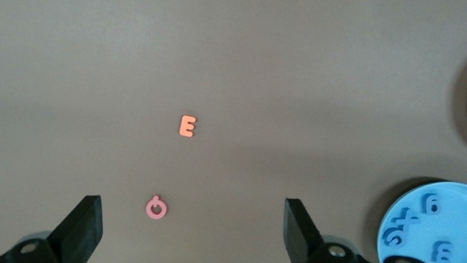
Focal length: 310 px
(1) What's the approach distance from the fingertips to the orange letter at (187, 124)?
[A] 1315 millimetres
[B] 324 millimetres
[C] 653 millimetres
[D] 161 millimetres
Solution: B
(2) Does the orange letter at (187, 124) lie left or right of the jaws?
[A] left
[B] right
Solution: A
